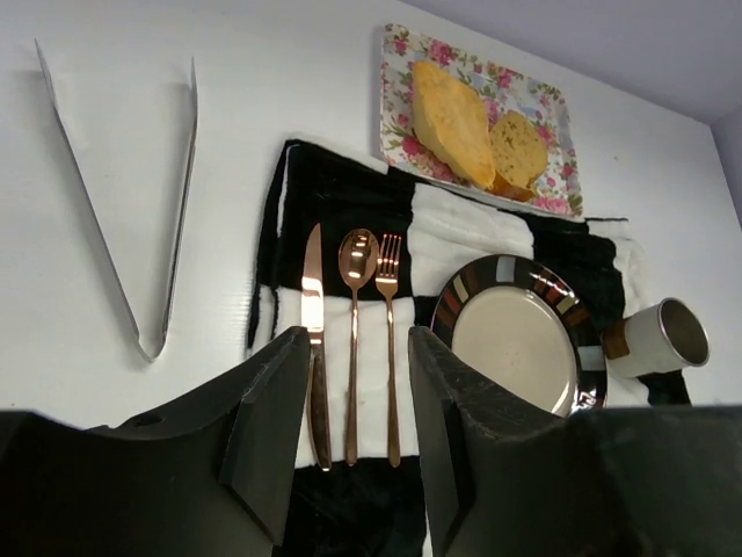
Taking the cup as reference, the bread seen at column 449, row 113 appears on the left side in the photo.
Vertical direction in the photo, the cup to the bread: up.
